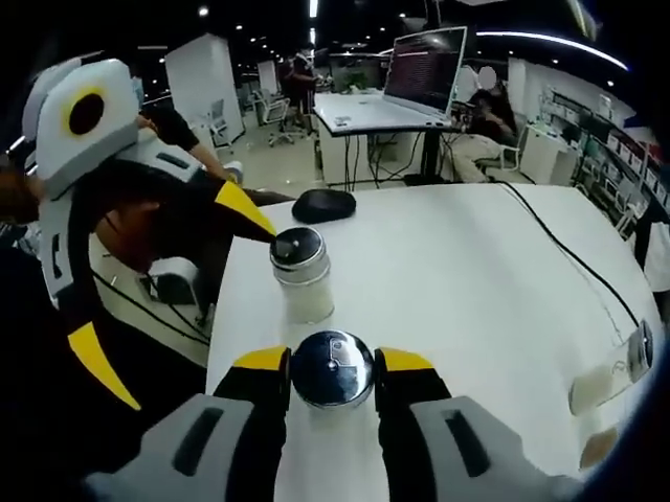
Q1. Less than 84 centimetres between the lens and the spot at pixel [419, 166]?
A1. No

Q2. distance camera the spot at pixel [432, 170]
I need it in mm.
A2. Around 625 millimetres

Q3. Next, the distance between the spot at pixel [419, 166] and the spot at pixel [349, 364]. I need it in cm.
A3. Around 205.3 centimetres

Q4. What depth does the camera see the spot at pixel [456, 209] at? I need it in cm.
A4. Around 34.1 centimetres

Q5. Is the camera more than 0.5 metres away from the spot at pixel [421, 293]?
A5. No

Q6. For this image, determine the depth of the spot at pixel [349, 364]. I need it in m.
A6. Around 0.100 metres

